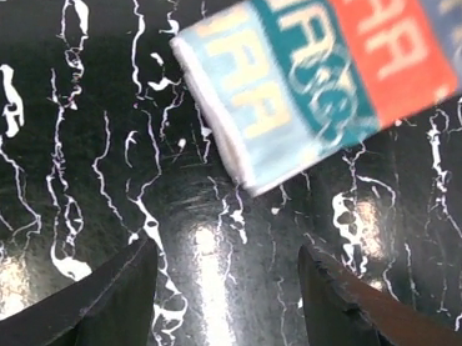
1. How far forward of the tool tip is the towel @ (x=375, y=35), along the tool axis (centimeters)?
Still 20.1cm.
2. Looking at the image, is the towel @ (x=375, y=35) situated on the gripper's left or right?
From what I can see, right.
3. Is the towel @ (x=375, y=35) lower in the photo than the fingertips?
No.
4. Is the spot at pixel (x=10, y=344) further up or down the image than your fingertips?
The spot at pixel (x=10, y=344) is further down in the image.
